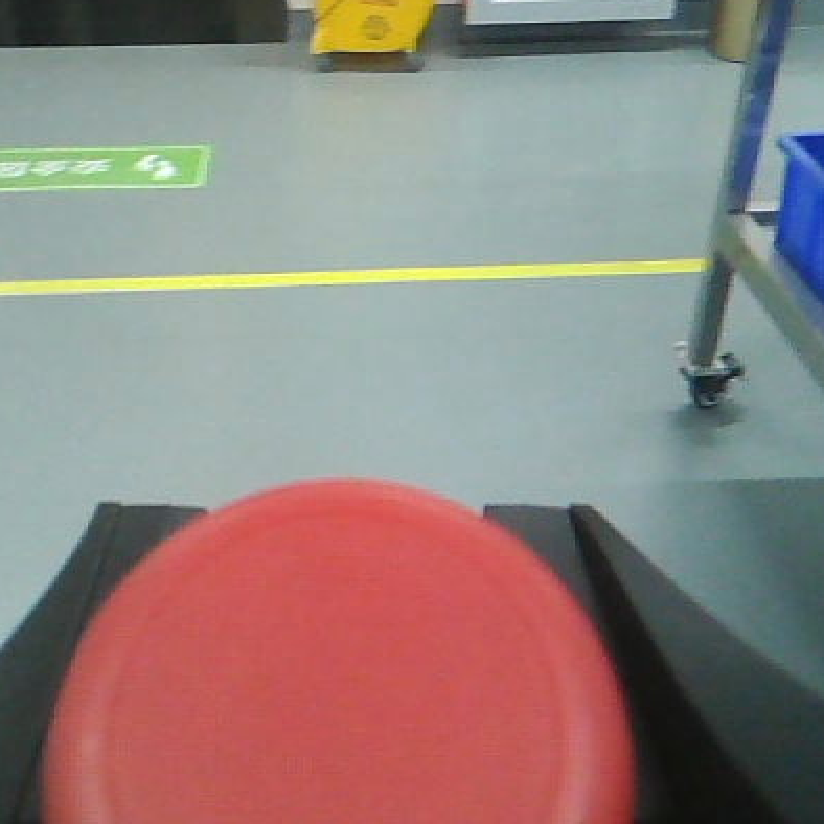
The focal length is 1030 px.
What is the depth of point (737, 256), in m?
1.56
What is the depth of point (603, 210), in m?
2.48
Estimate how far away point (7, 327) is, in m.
2.07
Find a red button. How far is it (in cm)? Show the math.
Pixel: (341, 661)
Endpoints: (74, 660), (607, 660)
Size in pixels = 607 − 74 = 533 px
Actual size ≈ 4.3 cm
Distance from the camera = focal length × actual size / size in pixels = 1030 × 4.3 / 533 = 8.3 cm
